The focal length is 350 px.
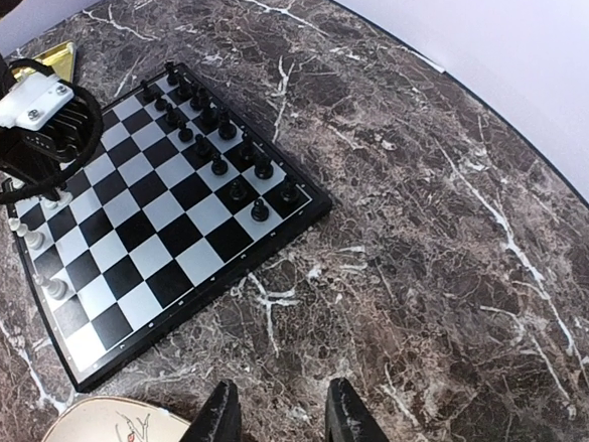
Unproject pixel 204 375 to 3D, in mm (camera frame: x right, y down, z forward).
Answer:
(-72, 125, 255)

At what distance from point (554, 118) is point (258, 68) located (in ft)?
1.292

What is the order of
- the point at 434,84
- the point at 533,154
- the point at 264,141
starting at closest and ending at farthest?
the point at 264,141, the point at 533,154, the point at 434,84

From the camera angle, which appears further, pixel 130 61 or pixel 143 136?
pixel 130 61

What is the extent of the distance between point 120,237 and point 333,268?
0.196 metres

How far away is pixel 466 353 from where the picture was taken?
0.263m

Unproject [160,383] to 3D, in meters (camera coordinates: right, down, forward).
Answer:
(-0.110, 0.134, 0.250)

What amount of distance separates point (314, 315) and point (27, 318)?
0.284 m

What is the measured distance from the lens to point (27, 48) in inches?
18.95

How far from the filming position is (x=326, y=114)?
38.0 centimetres

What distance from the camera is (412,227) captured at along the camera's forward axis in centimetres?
31.8

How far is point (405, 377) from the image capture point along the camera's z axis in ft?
0.841

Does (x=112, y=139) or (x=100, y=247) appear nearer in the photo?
(x=100, y=247)

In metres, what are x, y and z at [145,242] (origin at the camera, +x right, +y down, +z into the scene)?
(-0.133, 0.019, 0.288)

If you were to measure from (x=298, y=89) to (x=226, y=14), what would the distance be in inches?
8.88

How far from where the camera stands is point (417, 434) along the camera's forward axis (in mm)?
234

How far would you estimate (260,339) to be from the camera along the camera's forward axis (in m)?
0.270

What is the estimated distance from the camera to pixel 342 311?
282 mm

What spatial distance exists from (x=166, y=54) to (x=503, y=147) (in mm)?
472

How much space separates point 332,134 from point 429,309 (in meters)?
0.206

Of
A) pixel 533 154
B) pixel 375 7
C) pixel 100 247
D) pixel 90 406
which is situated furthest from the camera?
pixel 375 7

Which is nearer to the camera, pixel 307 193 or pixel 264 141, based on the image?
pixel 307 193

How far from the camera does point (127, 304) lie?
262 millimetres
